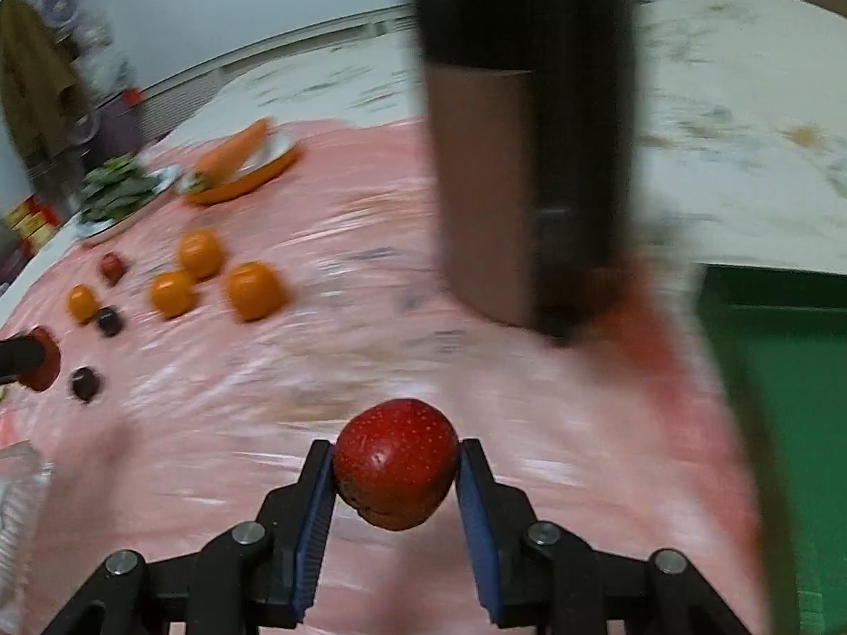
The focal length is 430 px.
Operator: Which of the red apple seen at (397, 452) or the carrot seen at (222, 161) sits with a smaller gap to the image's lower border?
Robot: the red apple
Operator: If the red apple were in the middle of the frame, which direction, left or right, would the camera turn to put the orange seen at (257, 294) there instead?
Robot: left
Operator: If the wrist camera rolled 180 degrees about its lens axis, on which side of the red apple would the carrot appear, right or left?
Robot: right
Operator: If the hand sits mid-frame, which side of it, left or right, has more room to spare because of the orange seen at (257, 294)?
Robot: right
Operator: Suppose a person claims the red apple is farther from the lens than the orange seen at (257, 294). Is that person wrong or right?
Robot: wrong
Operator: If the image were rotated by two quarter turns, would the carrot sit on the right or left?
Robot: right
